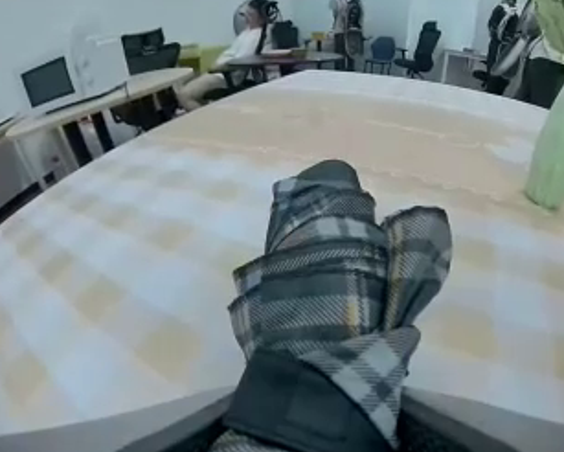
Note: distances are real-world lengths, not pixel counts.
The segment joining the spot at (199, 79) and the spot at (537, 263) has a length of 102.4 in.
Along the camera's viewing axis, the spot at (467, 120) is 16.1 in out.
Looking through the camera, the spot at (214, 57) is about 116.3 in away.
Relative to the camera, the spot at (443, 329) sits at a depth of 5.0 in.
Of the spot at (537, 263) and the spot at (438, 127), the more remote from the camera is the spot at (438, 127).
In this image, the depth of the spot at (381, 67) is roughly 170.8 in.
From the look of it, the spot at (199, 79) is 88.1 in from the camera.
